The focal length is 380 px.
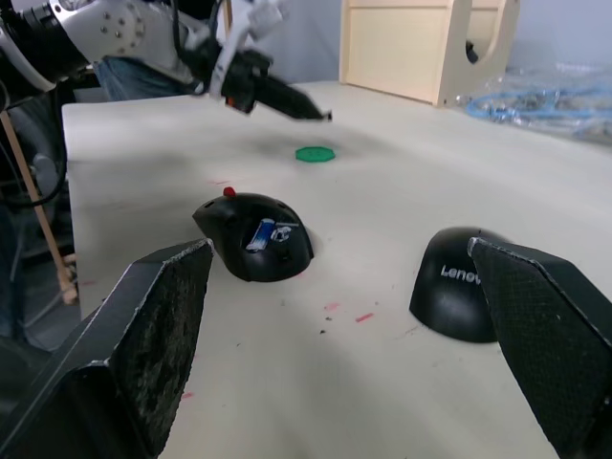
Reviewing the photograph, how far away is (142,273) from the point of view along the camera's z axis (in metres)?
0.07

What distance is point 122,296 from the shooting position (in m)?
0.07

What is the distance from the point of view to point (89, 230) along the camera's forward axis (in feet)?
0.97

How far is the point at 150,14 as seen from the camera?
329 millimetres

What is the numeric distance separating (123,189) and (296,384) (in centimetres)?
27.8

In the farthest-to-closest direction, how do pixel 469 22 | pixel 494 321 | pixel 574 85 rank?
pixel 469 22 → pixel 574 85 → pixel 494 321

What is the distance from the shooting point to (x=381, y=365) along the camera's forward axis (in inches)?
7.01

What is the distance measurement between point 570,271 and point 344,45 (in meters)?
0.89

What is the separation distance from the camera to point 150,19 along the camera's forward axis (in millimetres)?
330

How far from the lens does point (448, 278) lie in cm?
20.3

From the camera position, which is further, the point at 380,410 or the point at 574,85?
the point at 574,85

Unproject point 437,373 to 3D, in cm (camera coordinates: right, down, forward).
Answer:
(6.1, 6.8, 17.3)

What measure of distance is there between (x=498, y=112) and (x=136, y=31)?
1.674 feet

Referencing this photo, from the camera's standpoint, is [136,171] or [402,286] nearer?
[402,286]

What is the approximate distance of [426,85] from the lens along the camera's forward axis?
70.1cm

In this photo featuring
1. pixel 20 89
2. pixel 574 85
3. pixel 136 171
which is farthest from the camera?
pixel 574 85

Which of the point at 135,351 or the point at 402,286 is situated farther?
the point at 402,286

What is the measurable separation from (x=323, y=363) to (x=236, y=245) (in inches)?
3.74

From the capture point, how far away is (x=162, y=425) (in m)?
0.07

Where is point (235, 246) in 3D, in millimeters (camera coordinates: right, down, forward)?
(-44, 12, 238)

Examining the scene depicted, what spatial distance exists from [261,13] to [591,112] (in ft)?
1.45

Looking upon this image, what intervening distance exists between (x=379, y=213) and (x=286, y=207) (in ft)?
0.28

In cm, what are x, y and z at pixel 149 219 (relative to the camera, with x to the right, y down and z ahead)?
(-12.8, -0.6, 30.9)
